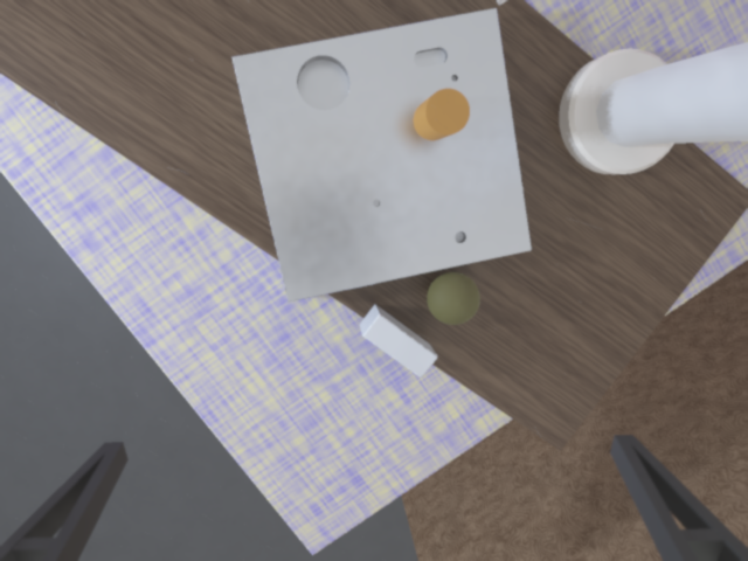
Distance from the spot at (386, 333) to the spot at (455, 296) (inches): 2.2
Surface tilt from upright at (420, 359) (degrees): 90
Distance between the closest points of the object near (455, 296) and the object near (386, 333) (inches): 0.8
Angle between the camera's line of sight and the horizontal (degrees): 79
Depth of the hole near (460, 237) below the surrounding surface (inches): 0.3
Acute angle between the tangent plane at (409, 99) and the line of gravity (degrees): 90
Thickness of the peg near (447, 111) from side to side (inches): 1.1
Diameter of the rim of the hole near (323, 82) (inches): 1.4
